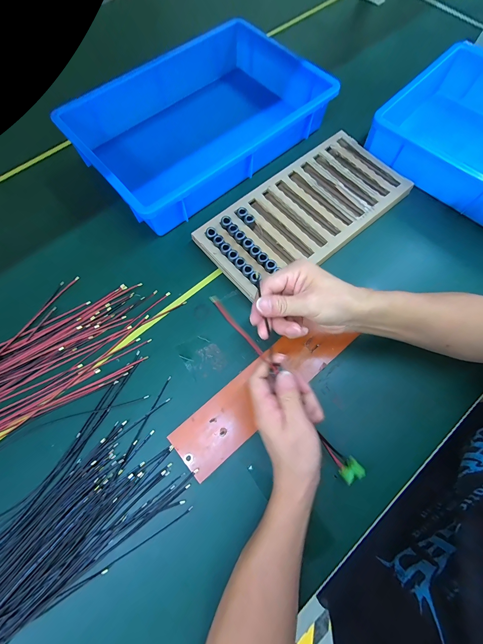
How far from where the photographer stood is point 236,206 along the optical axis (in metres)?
0.46

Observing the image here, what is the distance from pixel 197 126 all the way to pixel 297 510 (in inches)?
27.29

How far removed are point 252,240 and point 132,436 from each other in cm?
33.6

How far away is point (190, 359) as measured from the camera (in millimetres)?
399

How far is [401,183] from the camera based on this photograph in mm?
470

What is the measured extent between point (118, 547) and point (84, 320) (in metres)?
0.30

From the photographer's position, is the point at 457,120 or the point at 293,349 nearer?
the point at 293,349

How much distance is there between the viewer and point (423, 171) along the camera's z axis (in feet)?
1.49

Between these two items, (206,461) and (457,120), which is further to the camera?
(457,120)

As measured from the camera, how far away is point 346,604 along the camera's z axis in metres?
0.27

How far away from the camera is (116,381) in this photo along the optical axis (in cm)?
38.5

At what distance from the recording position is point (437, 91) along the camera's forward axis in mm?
543

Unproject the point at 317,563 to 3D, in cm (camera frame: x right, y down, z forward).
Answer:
(8.6, 27.2, 30.2)

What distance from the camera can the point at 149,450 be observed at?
0.36 meters

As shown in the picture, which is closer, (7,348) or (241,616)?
(241,616)

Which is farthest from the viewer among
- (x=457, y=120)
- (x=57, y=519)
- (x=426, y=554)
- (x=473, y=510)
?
(x=457, y=120)

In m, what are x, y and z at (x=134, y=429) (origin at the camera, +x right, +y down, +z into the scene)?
(-0.146, 0.146, 0.366)

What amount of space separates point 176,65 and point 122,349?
548 millimetres

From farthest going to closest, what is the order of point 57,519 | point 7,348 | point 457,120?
point 457,120, point 7,348, point 57,519

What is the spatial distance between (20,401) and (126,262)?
25.3 centimetres

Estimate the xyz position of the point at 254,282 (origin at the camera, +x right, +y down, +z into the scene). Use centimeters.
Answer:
(2.0, -5.9, 40.8)

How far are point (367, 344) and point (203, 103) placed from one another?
60.3cm

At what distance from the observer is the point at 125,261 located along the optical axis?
1.511 feet
